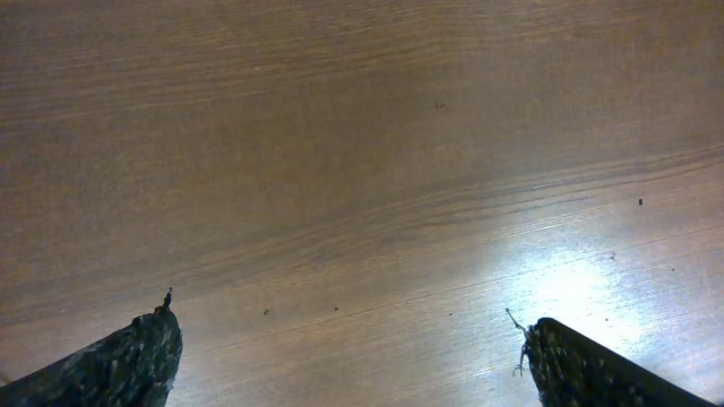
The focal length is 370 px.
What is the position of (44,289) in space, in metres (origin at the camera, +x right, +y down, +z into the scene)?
(-0.286, 0.077, 0.327)

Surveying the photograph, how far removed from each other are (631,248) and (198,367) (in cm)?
48.5

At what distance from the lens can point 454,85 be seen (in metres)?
0.37

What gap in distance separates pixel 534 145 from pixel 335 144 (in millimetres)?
211

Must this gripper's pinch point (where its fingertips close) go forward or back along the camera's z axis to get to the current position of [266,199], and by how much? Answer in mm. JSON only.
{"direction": "forward", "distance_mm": 255}

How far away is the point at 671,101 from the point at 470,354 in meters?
0.36

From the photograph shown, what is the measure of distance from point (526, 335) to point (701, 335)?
0.24 meters

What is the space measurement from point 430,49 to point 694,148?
332 mm

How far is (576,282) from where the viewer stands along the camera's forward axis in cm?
41.1

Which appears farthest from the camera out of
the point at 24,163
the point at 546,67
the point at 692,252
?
the point at 692,252

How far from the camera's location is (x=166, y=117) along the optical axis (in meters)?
0.33

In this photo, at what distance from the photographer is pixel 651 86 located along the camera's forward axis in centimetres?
40.3

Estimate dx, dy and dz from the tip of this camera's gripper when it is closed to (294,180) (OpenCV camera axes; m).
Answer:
(-0.065, -0.057, 0.257)

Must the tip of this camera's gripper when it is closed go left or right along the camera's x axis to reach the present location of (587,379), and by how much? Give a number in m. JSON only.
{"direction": "right", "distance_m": 0.047}

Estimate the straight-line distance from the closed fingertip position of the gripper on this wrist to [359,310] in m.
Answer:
0.29

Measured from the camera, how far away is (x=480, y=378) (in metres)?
0.40

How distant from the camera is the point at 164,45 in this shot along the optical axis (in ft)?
1.06

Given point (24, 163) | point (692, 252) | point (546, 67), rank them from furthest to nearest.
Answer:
point (692, 252) > point (546, 67) > point (24, 163)

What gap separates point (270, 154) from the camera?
347 mm

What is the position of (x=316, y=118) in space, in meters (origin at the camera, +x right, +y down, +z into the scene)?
(-0.045, -0.082, 0.350)

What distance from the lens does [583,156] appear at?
0.40 metres

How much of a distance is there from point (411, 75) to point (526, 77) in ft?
0.41

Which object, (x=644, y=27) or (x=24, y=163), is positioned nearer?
(x=24, y=163)

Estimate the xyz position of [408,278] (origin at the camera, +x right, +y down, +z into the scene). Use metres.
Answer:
(0.047, 0.077, 0.379)

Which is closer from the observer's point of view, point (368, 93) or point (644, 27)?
point (368, 93)

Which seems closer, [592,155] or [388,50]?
[388,50]

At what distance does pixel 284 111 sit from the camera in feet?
1.13
